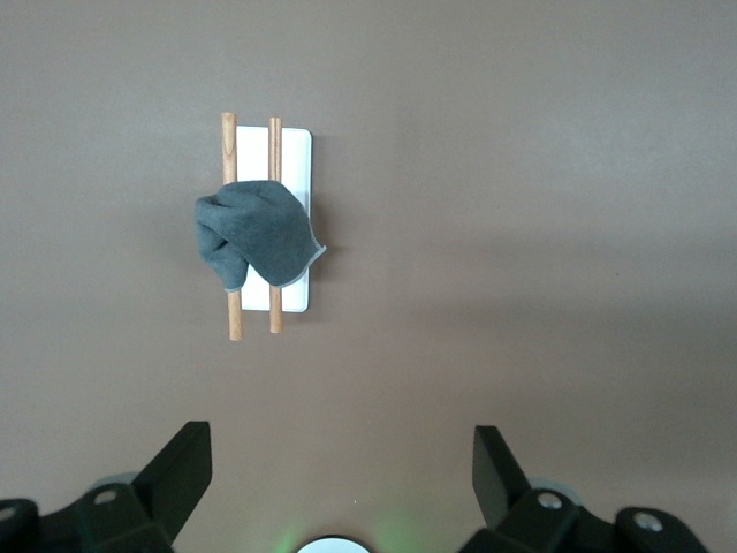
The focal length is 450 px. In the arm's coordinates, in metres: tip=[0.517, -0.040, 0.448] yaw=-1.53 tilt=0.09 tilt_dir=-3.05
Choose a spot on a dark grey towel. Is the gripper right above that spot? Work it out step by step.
Dark grey towel: pixel (251, 224)
Spot straight below the gripper: (363, 270)
Offset right in the picture ≈ -0.103 m
Offset up in the picture ≈ 0.072 m
Picture right, in the arm's axes = (cos(yaw), sin(yaw)) = (cos(-1.53), sin(-1.53)) = (0.041, -0.999)
Picture up, in the arm's axes = (-sin(yaw), cos(yaw)) = (0.999, 0.041)
Move = offset right × picture right + offset up × picture up = -0.103 × (0.041, -0.999) + 0.072 × (0.999, 0.041) = (0.068, 0.106) m
New position = tip + move = (0.517, -0.040) + (0.068, 0.106) = (0.585, 0.066) m
Length of the move = √(0.068² + 0.106²) = 0.126 m
Lined up (within 0.02 m)? 0.126 ≥ 0.02, so no
